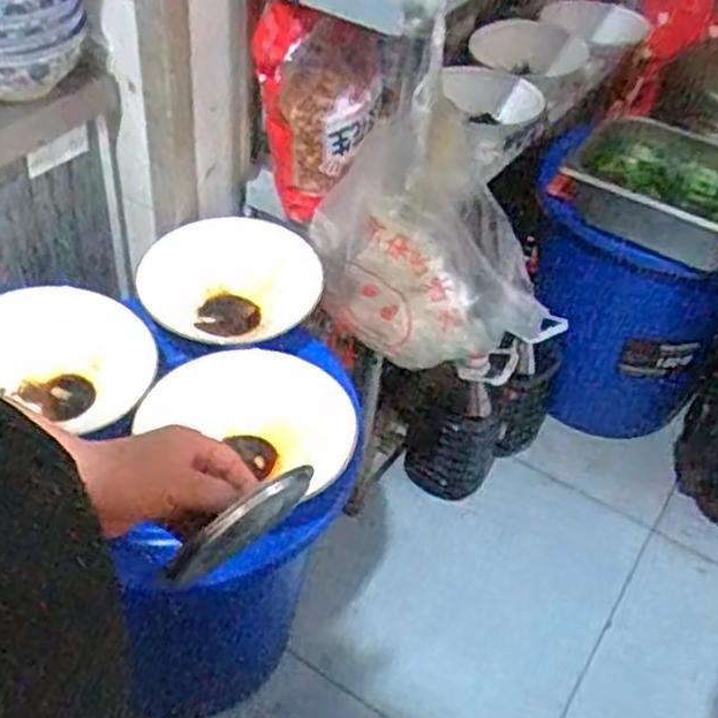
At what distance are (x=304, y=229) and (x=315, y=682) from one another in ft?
2.27

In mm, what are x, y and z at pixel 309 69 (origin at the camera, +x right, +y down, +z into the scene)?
(-63, -362, 1066)

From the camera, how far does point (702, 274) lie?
130.1 centimetres

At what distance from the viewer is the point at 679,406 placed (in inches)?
59.93

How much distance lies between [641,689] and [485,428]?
1.486ft

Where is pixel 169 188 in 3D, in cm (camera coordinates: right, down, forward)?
(-25.6, -23.1, 113.9)

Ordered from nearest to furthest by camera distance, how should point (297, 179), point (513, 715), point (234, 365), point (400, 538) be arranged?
1. point (234, 365)
2. point (297, 179)
3. point (513, 715)
4. point (400, 538)

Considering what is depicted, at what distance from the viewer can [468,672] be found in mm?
1345

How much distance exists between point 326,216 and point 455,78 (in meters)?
0.33

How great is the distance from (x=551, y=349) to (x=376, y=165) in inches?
25.02

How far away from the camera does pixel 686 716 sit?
1274mm

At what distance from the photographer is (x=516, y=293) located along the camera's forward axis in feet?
3.42

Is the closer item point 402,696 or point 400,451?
point 402,696

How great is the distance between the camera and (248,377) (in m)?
1.01

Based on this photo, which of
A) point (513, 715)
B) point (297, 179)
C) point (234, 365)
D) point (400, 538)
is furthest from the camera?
point (400, 538)

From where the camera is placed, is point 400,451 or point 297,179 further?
point 400,451

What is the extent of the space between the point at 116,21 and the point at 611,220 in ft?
2.48

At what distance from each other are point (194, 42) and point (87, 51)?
135 millimetres

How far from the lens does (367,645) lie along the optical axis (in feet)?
4.45

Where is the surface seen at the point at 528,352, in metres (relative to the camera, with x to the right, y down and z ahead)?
(0.276, -0.012, 1.427)

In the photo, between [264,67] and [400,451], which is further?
[400,451]

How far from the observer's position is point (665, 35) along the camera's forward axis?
1446mm

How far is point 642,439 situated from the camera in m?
1.58
